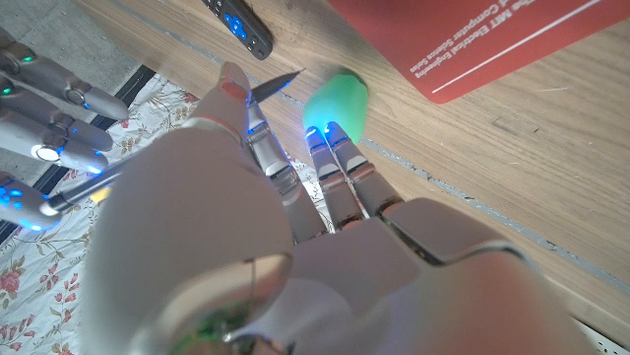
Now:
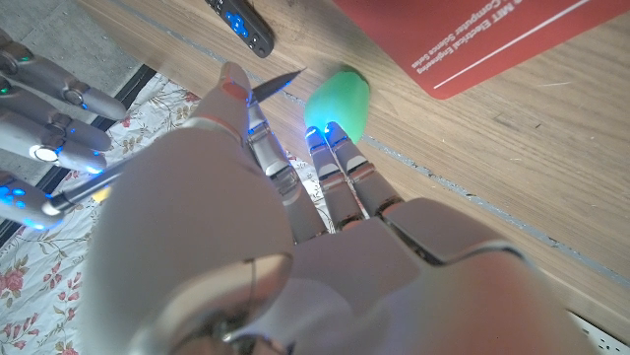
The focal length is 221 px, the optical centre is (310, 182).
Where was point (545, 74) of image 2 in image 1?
[544, 79]
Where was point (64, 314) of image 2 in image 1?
[60, 315]
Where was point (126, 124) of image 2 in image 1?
[125, 125]
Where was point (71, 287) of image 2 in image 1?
[68, 288]
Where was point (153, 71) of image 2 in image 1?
[152, 72]
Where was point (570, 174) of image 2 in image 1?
[568, 178]
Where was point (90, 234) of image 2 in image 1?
[87, 235]
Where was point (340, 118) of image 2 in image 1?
[339, 119]
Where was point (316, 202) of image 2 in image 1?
[315, 204]
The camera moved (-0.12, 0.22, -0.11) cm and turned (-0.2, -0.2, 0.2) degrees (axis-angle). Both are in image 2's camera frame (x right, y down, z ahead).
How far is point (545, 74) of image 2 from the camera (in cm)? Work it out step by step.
Match in image 1: (544, 79)
Lens distortion: small, but non-square pixels can throw off triangulation
Depth by eye ≈ 14.9 cm
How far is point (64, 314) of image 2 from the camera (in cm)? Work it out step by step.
Match in image 1: (60, 315)
Lens distortion: small, but non-square pixels can throw off triangulation
Depth by eye ≈ 53.9 cm
